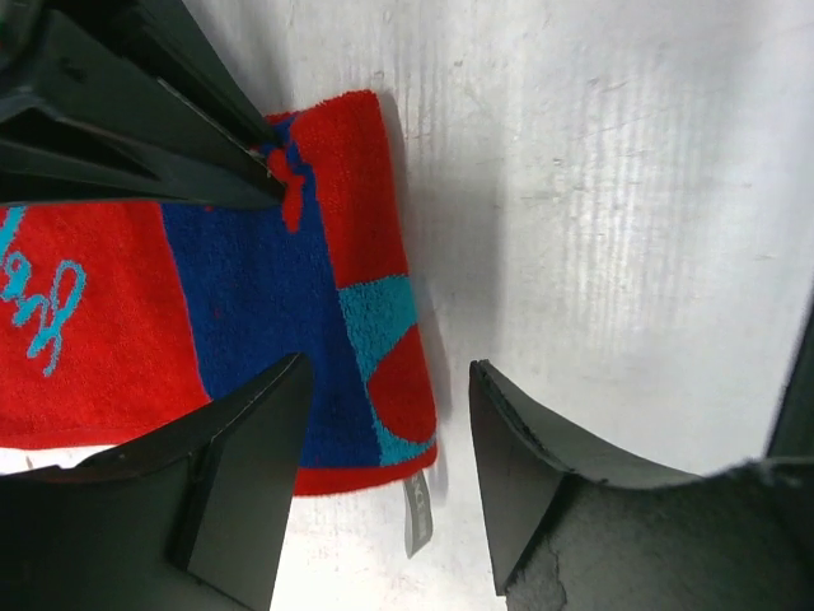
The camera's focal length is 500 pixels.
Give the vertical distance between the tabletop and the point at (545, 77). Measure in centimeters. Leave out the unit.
0.0
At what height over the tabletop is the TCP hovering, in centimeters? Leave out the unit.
4.7
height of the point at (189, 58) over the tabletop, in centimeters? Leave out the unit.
4.1
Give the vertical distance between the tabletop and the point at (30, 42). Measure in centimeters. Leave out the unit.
8.4
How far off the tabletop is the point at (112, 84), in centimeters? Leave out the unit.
7.0
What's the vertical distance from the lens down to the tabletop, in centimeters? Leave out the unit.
17.6
